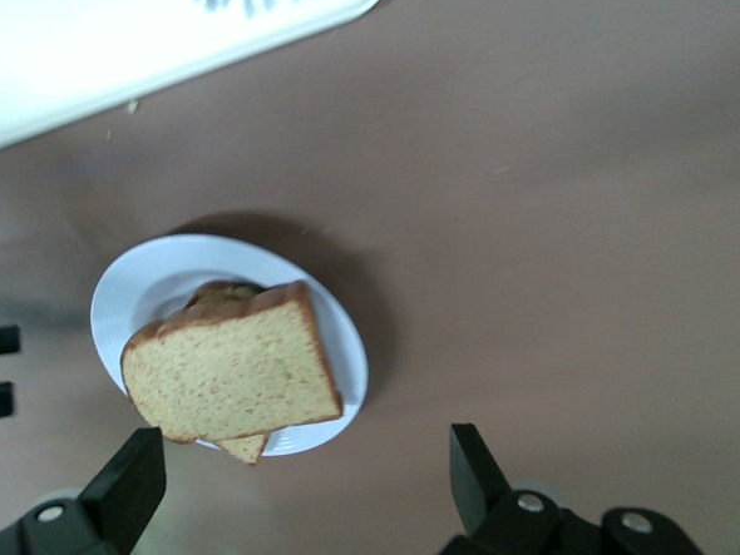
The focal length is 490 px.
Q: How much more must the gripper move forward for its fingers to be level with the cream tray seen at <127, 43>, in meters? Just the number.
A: 0.147
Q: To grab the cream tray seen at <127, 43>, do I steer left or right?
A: left
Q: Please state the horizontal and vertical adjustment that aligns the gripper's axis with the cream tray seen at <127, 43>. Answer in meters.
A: left: 0.116, then up: 0.172
